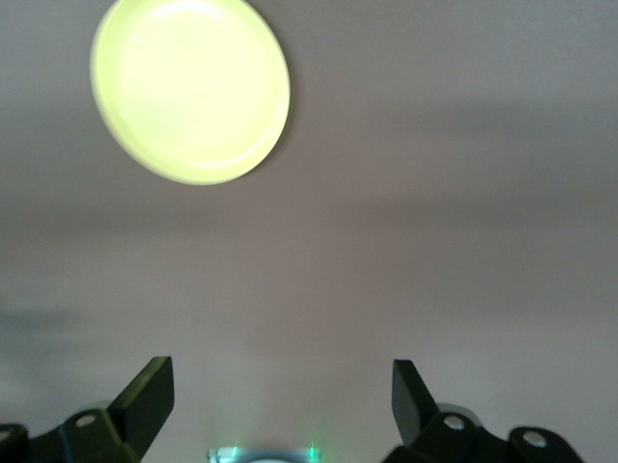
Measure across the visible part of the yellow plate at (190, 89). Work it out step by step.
Physical size ≈ 18.9 cm
Opposite edges: (94, 92), (290, 92)
Apparent size = 290 - 94 = 196 px
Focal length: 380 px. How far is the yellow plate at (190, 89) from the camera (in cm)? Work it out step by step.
Depth = focal length · physical size / apparent size = 380 · 18.9 / 196 = 36.6 cm
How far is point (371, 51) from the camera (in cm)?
35.8
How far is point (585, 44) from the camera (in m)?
0.35
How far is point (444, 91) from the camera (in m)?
0.37
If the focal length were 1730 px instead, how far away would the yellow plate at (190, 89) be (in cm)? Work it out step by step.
Depth = focal length · physical size / apparent size = 1730 · 18.9 / 196 = 166.8 cm
